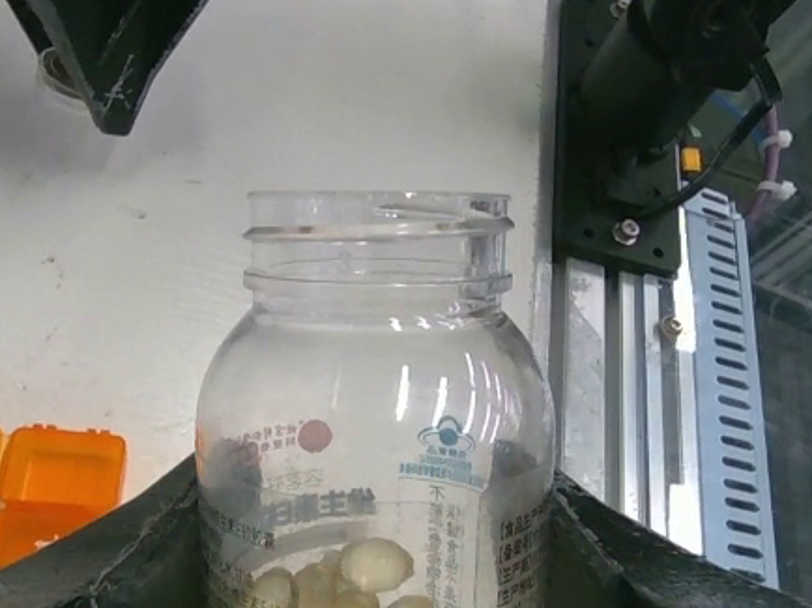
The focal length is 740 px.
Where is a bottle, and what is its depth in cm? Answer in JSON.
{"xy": [377, 416], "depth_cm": 8.2}
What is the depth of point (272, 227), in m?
0.083
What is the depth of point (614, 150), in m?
0.392
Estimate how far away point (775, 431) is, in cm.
36.1
